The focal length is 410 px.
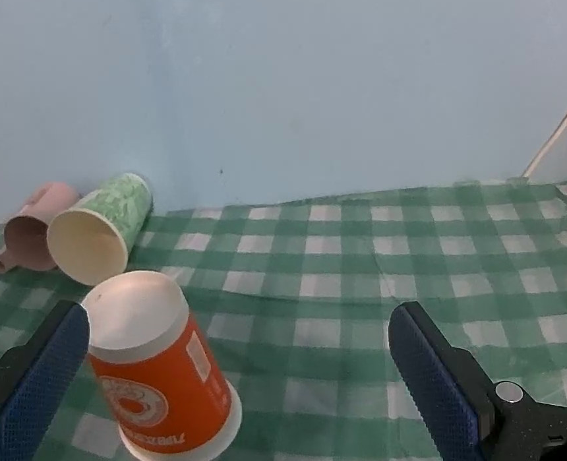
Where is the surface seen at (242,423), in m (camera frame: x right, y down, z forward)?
(-0.024, 0.127, 0.245)

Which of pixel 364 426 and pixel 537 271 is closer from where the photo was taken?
pixel 364 426

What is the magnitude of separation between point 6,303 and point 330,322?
32.5 centimetres

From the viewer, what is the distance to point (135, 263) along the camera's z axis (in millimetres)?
401

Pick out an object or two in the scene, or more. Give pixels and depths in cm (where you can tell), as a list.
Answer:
- green checked tablecloth (389,298)
- orange paper cup (161,370): 18.2 cm

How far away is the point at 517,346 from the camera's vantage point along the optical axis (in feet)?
0.873

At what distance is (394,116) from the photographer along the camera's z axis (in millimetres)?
416

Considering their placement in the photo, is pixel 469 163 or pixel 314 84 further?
pixel 469 163

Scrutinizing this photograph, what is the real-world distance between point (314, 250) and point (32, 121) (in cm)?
37.0

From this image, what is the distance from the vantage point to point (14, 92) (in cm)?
39.6

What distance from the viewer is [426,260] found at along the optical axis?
1.200 feet

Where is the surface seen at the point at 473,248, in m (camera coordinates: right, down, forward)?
(0.187, 0.021, 0.370)

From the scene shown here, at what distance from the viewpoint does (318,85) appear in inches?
15.73

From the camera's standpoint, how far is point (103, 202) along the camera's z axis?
361 mm

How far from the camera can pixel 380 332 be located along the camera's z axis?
302 millimetres

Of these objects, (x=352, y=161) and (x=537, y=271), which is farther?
(x=352, y=161)

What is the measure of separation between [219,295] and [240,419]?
0.131 meters

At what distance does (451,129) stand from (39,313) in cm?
47.4
